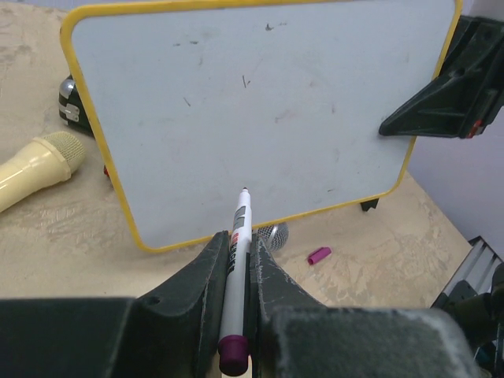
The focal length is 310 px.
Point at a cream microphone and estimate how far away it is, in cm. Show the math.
Pixel: (48, 161)
Opposite edges: (25, 146), (45, 187)
Apparent span = sqrt((45 - 25)**2 + (187 - 146)**2) = 46 px
True span ~ 4.2 cm
Distance from the camera = focal length * true span / apparent span = 310 * 4.2 / 46 = 28.3 cm
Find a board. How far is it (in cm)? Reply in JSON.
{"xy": [214, 98], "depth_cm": 22.6}
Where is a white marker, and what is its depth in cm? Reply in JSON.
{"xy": [233, 342], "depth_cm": 8.5}
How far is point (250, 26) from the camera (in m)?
0.204
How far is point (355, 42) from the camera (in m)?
0.237
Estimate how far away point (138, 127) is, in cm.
22.0
